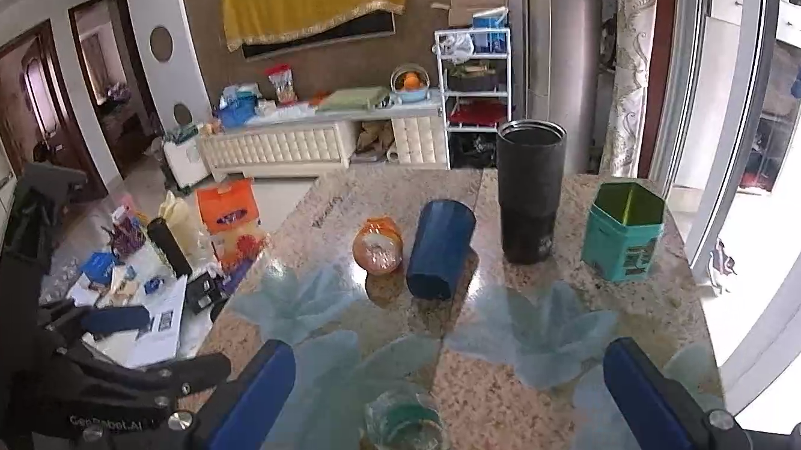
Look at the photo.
From this photo, how wide is the blue cup? Answer in centimeters.
6 cm
The black tumbler at <532, 220> and the teal tin at <633, 231>: distance? Answer in centimeters.
12 cm
distance camera the blue cup
Answer in centimeters.
45 cm
depth of the black tumbler at <532, 220>
Answer in centimeters.
41 cm
For my lab report, what is the width of the black tumbler at <532, 220>? Answer in centimeters.
7 cm
How long is the blue cup, as best you can tell? Answer in centimeters.
13 cm
